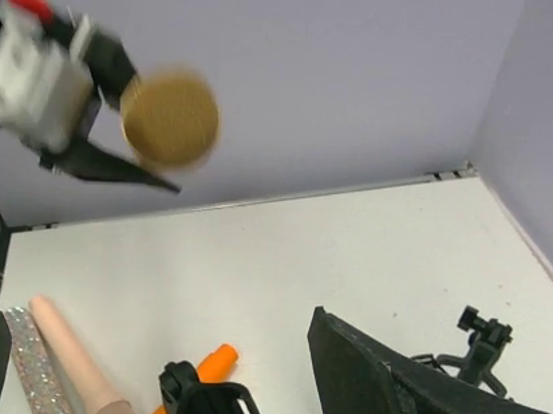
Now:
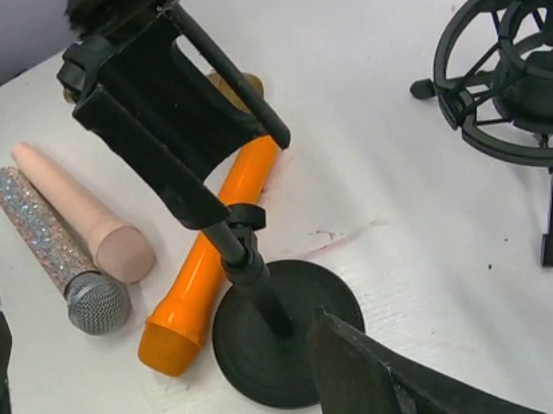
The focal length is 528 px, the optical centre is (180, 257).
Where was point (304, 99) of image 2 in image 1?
[274, 343]
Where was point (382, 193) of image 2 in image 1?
out of view
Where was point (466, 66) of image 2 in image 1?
hidden
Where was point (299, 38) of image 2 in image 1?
[282, 292]
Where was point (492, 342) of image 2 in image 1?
out of view
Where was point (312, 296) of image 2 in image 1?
out of view
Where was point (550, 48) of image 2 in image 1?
out of view
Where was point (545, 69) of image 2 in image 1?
out of view
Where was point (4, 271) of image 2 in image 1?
out of view
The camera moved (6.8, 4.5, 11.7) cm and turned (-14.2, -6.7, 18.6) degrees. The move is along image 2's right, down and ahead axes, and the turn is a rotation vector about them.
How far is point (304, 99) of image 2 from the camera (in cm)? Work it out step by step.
Match in image 1: (274, 343)
Lens distortion: small
Corrected for the turn = (274, 343) rotated by (14.2, 6.7, -18.6) degrees = (340, 168)
Parallax in y = 168 - 99 = 69 px
Pixels from centre = 168 - 257 = -89 px
Depth = (focal length · move down - pixels from centre · move ahead) / parallax = (528 · 4.5 - (-89) · 11.7) / 69 = (2376 - (-1041.3)) / 69 = 3417.3 / 69 = 49.5 cm
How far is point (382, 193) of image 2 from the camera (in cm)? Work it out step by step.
Match in image 1: out of view, so can't triangulate
Depth by eye ≈ 42.3 cm
